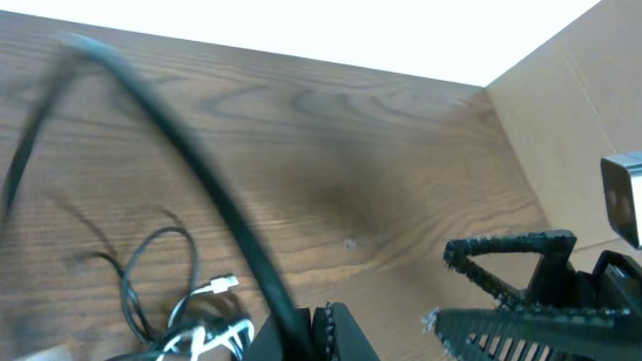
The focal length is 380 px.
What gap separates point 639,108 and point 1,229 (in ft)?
3.02

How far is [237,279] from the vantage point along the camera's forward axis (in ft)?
1.32

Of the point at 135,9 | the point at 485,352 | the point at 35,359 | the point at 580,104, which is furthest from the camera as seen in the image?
the point at 580,104

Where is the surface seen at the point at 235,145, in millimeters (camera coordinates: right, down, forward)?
(-107, -43, 474)

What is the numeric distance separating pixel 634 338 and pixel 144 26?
0.53 meters

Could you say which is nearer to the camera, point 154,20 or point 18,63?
point 18,63

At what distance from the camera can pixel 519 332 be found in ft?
0.55

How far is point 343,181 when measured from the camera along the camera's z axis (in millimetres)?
547

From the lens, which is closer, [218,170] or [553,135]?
[218,170]

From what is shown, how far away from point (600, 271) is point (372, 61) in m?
0.54

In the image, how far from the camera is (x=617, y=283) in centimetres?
19.4

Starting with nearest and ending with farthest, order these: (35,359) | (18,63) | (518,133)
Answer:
(35,359) → (18,63) → (518,133)

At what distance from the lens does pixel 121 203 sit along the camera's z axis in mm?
373

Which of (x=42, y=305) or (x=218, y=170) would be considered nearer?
(x=42, y=305)

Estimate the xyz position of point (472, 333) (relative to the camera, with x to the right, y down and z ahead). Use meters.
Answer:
(0.071, 0.072, 0.178)

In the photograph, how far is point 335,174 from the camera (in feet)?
1.78

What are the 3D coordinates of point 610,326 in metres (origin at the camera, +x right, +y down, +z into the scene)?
(0.119, 0.060, 0.157)

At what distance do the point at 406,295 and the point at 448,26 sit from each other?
453mm

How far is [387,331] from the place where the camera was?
47.9 centimetres

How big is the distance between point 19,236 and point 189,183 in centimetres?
16.0

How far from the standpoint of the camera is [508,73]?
0.86m

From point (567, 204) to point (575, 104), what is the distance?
7.85 inches

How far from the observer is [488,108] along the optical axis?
88.7cm
